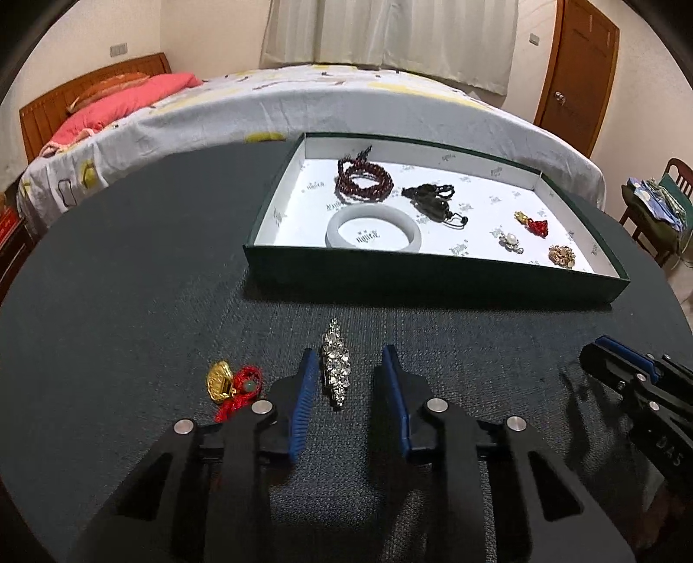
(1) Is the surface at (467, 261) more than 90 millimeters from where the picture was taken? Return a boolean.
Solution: true
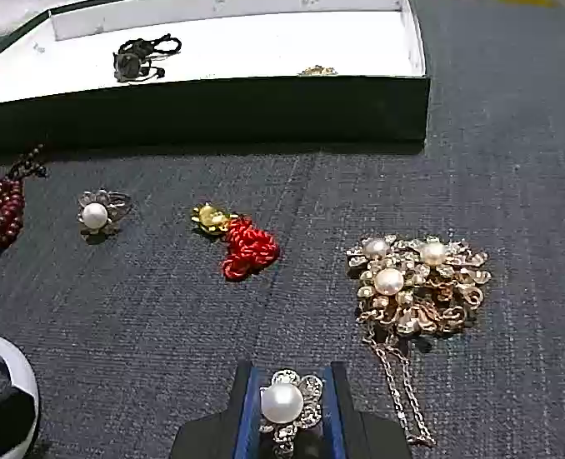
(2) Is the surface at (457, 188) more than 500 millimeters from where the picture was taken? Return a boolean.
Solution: false
